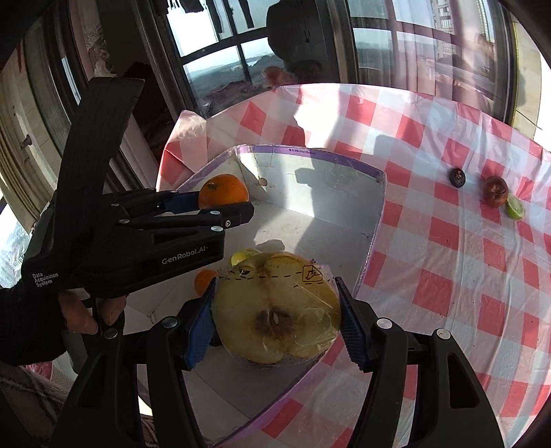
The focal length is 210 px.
How far off is the spot at pixel <372, 217> from whoever took this picture?
[A] 19.8 inches
[B] 10.3 inches
B
Hey, which is nearer the camera, the spot at pixel <231, 380> or the spot at pixel <292, 217>?
[A] the spot at pixel <292, 217>
[B] the spot at pixel <231, 380>
B
Under 10 inches from the camera, the spot at pixel <147, 193>?
[A] No
[B] Yes
B
